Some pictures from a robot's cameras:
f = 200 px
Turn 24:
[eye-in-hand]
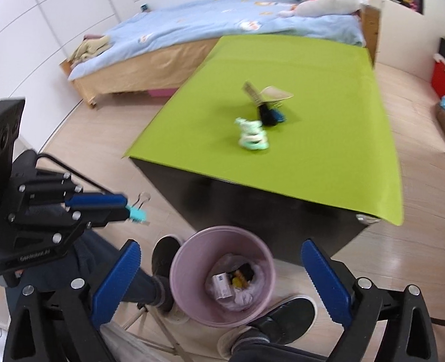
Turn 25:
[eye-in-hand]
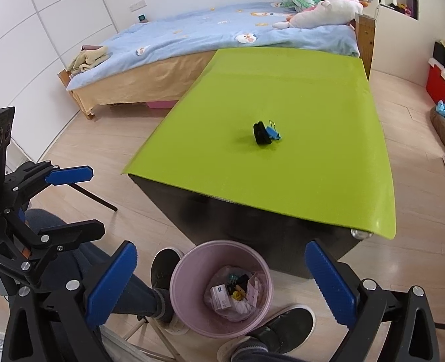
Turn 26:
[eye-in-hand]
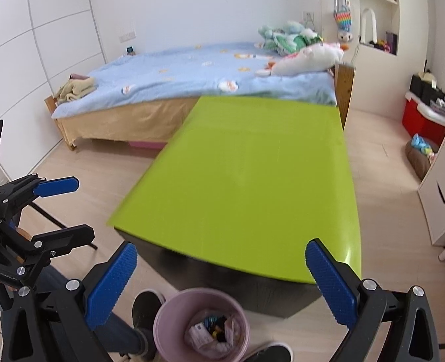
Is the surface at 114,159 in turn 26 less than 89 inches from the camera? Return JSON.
{"value": true}
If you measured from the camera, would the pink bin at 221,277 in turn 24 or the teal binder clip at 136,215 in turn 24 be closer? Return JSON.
{"value": "teal binder clip"}
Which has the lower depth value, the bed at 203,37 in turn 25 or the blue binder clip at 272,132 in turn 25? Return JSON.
{"value": "blue binder clip"}
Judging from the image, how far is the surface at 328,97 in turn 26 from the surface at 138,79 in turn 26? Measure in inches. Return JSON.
{"value_in": 39}
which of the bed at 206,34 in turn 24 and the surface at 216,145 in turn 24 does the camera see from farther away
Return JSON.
{"value": "bed at 206,34 in turn 24"}
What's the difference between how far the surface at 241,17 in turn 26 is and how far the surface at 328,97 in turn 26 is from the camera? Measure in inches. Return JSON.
{"value_in": 29}
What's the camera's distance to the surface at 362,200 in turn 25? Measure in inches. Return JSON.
{"value_in": 9}
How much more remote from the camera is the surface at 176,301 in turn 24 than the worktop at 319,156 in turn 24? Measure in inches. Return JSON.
{"value_in": 3}
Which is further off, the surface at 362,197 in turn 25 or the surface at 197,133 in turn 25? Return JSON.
{"value": "surface at 197,133 in turn 25"}
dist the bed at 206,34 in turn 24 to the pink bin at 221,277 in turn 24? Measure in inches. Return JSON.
{"value_in": 33}
